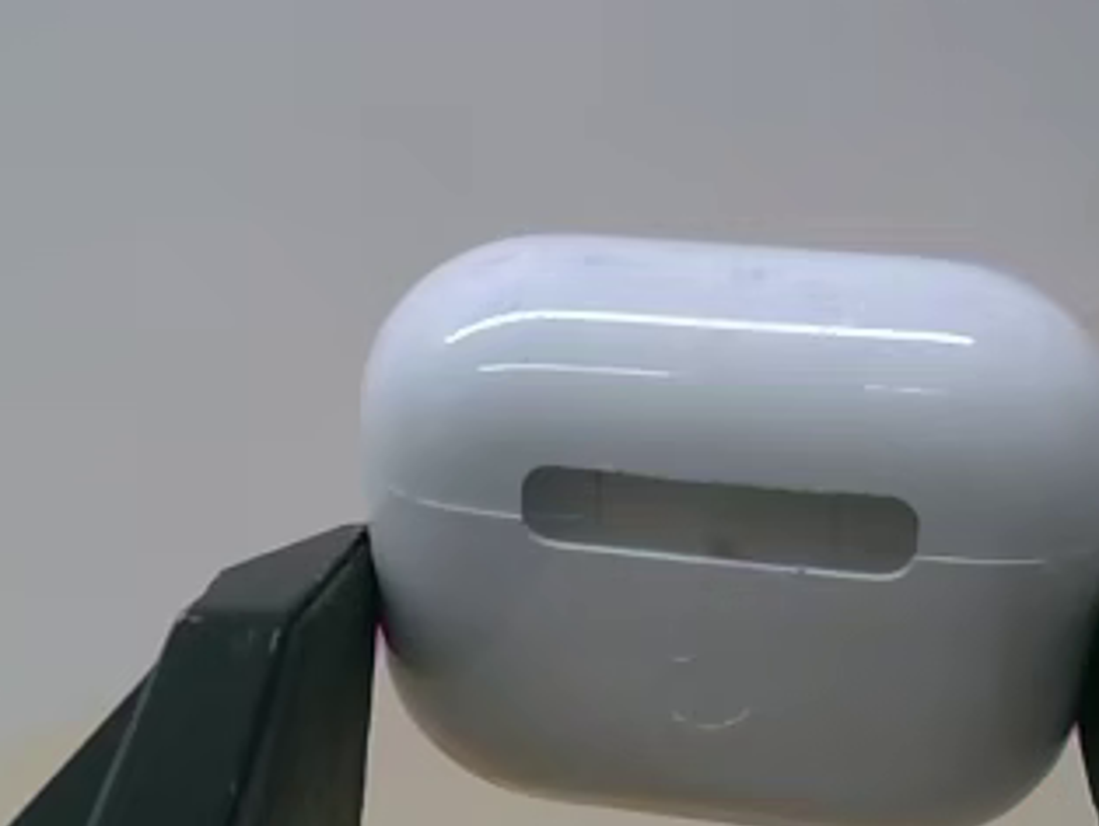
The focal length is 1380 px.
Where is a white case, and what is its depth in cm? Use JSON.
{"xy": [740, 533], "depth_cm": 8.6}
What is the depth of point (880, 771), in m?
0.091
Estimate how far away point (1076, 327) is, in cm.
8.5
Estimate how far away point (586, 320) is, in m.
0.086
